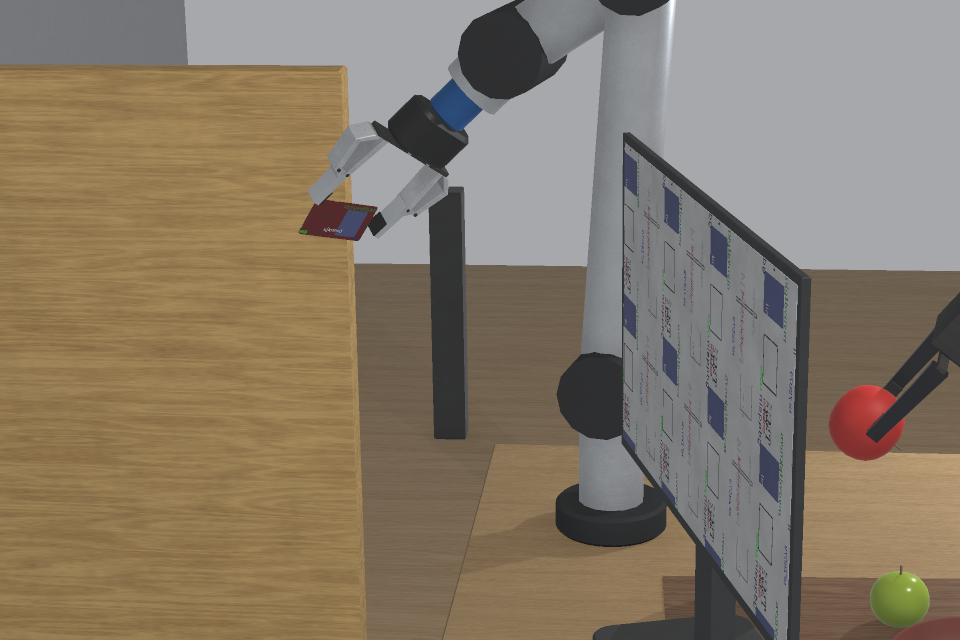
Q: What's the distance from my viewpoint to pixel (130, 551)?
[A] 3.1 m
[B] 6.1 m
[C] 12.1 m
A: A
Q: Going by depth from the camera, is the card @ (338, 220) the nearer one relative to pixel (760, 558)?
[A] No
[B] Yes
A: A
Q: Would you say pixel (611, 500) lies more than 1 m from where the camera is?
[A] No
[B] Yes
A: B
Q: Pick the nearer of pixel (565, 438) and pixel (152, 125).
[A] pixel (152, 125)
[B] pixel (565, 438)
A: A
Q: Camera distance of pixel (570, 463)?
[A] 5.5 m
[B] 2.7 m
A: B
